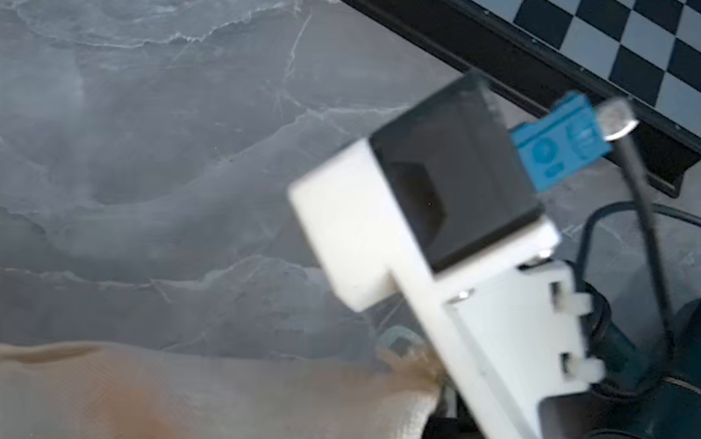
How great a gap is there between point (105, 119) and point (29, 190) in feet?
0.194

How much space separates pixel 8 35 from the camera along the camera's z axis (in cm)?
35.7

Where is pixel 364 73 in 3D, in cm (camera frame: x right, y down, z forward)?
(0.8, -8.7, 41.4)

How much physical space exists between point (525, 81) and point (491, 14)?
4.7 cm

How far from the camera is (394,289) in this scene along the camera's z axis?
12.0 cm

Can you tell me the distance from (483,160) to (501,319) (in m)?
0.036

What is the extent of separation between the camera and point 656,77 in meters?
0.427

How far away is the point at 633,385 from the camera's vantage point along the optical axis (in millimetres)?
301

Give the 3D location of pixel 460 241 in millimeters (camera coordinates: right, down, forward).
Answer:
(22, 5, 120)

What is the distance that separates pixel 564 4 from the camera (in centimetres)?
43.6

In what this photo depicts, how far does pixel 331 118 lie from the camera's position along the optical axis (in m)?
0.389

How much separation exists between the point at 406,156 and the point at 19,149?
0.281 metres

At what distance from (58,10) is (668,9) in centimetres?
41.6

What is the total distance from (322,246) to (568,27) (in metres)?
0.360

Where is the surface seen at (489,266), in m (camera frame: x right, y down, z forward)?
(0.028, 0.010, 0.122)

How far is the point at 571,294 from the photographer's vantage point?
0.508 feet

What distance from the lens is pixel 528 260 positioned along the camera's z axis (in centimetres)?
13.6

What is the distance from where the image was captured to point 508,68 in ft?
1.390
